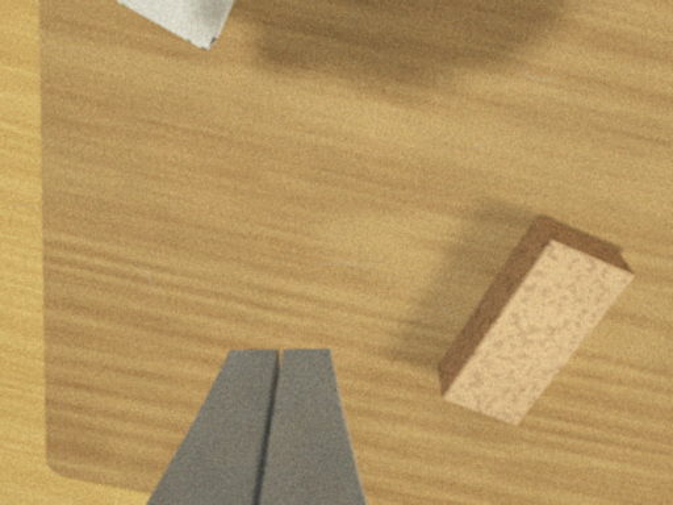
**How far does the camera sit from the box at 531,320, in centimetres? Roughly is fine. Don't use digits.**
Twenty-six centimetres

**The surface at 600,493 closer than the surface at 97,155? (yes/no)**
No

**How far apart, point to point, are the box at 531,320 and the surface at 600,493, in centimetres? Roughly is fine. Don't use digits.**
Fifteen centimetres

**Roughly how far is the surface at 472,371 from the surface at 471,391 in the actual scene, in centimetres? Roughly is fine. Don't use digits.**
One centimetre

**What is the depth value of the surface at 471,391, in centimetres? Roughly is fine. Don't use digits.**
Twenty-eight centimetres

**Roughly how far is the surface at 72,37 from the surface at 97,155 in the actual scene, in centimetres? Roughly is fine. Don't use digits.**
Five centimetres

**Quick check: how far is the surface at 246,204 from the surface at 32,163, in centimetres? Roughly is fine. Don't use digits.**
Nine centimetres

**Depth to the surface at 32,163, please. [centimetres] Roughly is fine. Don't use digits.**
Twenty-six centimetres

